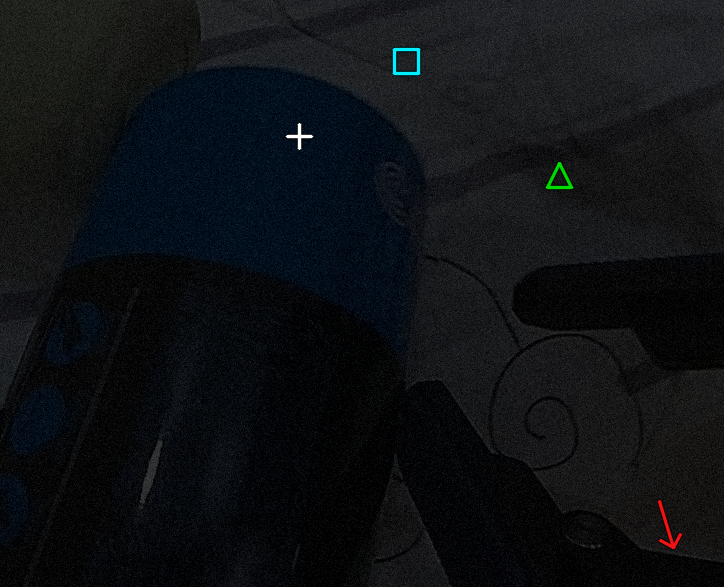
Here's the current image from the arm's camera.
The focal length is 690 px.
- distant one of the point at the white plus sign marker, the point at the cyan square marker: point at the cyan square marker
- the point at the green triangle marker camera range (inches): 7.3
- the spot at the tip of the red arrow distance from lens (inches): 6.5
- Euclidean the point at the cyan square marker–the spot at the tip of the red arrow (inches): 6.0
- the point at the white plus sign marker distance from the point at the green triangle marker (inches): 3.9
